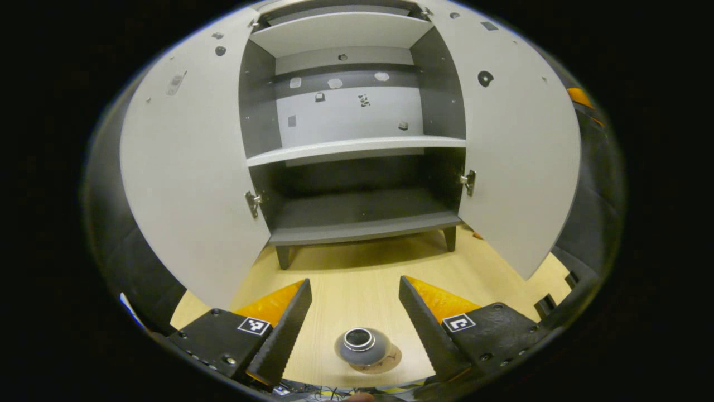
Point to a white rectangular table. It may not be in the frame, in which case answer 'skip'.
skip

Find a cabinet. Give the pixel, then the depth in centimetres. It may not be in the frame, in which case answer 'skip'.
[357, 146], 29 cm

